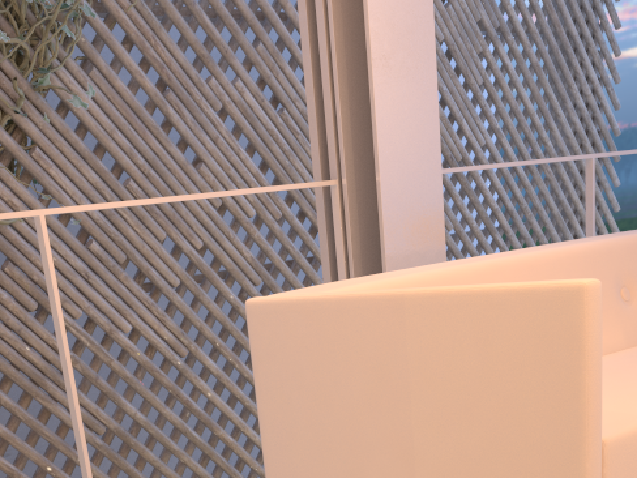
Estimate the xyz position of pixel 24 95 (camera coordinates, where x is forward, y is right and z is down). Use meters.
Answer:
(3.22, -0.79, -0.35)

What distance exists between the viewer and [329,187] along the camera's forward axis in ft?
6.65

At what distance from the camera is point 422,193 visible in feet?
6.50

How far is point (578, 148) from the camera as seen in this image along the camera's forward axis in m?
5.54

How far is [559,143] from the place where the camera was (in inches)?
214

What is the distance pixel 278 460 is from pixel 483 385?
1.16 feet

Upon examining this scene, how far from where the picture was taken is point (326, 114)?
6.55 ft

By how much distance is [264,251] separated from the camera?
3.97 meters

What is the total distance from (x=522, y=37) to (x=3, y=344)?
9.49 ft

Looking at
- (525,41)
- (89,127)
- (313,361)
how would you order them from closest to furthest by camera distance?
(313,361)
(89,127)
(525,41)

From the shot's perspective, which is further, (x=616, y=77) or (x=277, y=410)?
(x=616, y=77)

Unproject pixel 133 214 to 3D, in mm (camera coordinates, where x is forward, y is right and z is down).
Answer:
(3543, -564, -65)

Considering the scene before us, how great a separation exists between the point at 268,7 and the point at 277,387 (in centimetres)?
283

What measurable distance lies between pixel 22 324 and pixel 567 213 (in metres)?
3.06

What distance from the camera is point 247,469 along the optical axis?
5.45m

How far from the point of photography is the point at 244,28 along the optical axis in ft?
13.3

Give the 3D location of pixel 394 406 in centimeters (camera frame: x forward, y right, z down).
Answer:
(121, 9, 17)

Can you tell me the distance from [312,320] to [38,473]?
7.16ft

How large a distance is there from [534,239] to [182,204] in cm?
220

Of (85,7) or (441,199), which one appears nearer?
(441,199)

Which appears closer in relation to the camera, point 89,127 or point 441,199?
point 441,199

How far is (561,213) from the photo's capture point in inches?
226

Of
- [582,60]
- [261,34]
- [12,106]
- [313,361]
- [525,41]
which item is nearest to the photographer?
[313,361]
